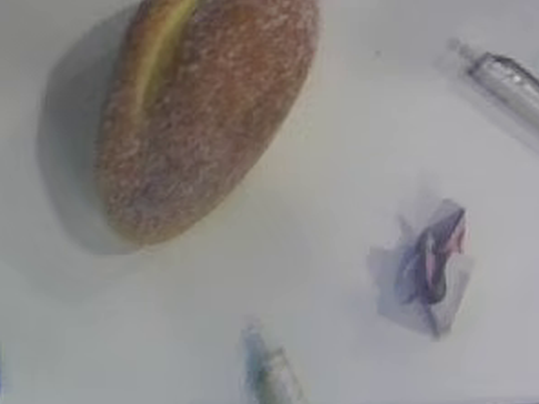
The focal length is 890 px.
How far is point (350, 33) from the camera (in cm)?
35.6
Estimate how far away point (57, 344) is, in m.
0.327
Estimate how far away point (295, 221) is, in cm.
34.2
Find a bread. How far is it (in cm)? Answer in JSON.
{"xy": [221, 40], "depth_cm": 28.6}
